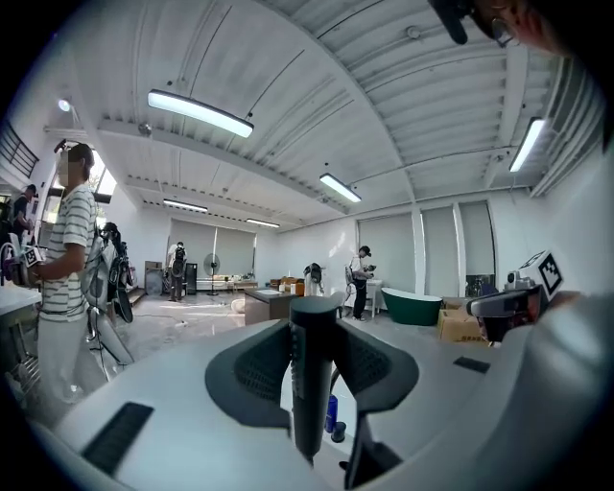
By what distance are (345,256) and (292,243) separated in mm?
2532

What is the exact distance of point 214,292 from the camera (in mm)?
4531

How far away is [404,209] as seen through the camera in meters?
3.361

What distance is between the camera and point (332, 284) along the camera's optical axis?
459.4 centimetres

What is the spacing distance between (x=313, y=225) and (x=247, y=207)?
250.4 centimetres

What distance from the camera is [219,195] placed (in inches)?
136.97

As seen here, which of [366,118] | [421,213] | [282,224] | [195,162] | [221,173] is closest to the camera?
[366,118]

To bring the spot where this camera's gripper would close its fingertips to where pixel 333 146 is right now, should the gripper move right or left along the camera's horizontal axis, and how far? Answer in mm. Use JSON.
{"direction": "right", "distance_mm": 342}

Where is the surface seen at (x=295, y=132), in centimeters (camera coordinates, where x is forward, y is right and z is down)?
(169.1, -21.2, -159.4)

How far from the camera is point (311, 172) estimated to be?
2.621 meters

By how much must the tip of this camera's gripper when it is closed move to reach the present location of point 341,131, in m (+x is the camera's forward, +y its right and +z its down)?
(1.530, 0.409, -1.633)

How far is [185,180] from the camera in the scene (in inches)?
103.00

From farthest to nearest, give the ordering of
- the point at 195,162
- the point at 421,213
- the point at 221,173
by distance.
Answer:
the point at 421,213 > the point at 221,173 > the point at 195,162

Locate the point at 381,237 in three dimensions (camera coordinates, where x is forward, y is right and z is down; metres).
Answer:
(3.858, 2.008, -0.297)

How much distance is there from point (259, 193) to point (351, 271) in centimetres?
296.1

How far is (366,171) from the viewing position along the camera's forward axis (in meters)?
2.468

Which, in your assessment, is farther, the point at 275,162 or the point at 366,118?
the point at 275,162

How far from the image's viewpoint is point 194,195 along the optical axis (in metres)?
3.136

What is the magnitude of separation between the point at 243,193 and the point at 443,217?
5086 millimetres

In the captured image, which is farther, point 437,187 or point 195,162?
point 437,187

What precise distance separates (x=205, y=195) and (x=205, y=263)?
2353mm

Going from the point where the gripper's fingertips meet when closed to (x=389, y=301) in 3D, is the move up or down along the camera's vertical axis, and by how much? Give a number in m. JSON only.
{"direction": "down", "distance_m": 1.100}

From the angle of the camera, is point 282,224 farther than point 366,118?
Yes

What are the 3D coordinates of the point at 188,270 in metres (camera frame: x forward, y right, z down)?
(4.009, -4.092, 0.778)

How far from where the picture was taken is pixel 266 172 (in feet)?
8.026

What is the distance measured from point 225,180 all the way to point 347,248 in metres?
3.797

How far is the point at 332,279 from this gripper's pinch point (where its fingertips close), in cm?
467.0
